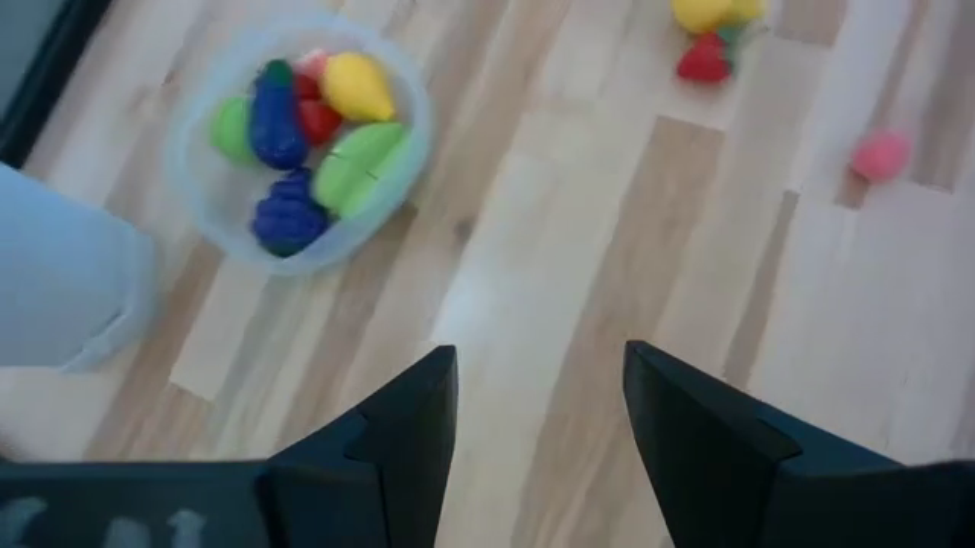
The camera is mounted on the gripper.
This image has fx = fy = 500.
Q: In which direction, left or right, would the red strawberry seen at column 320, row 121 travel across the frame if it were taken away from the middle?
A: left
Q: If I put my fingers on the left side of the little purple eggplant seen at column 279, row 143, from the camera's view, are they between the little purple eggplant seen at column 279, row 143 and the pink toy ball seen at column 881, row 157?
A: no
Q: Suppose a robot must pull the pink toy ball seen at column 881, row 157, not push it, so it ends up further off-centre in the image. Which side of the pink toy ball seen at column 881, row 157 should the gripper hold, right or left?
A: right
